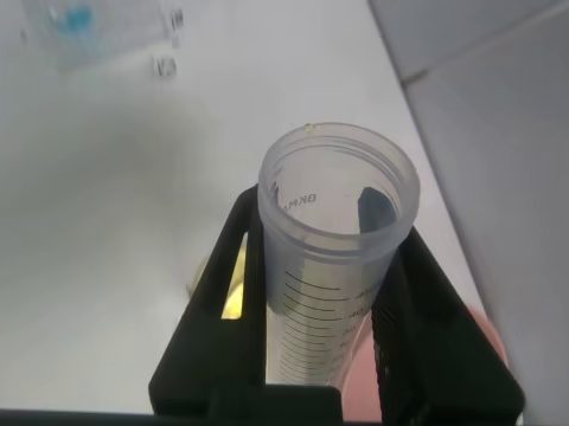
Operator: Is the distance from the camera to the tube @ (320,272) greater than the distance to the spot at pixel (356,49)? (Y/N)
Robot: N
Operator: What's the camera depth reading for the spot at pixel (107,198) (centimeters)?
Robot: 27.0
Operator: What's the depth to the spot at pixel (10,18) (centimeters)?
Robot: 25.1
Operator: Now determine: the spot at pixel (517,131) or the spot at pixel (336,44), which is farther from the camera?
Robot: spot at pixel (336,44)
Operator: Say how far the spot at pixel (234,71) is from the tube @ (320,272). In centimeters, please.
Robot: 24.8
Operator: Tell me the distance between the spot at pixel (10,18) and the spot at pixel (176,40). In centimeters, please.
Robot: 10.6
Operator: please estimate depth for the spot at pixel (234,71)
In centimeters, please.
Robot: 30.1
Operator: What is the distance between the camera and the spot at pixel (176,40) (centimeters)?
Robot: 28.7
